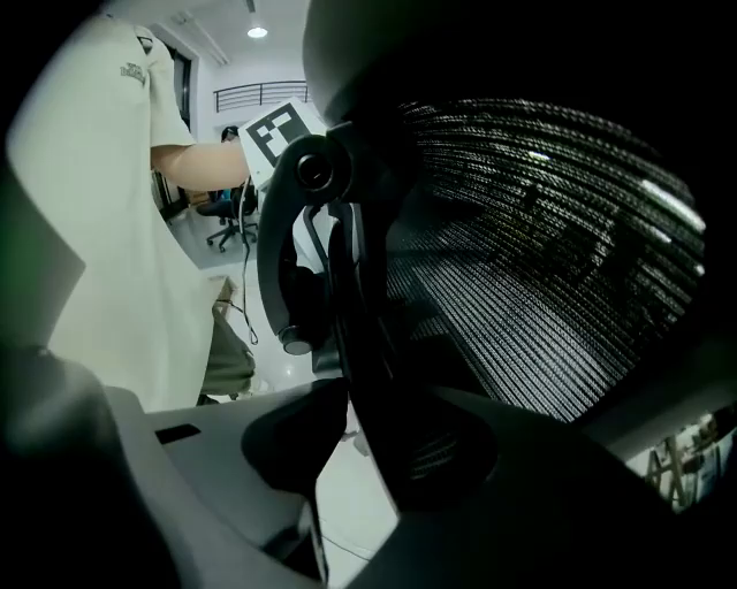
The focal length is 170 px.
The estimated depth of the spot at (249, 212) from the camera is 1.68 m.
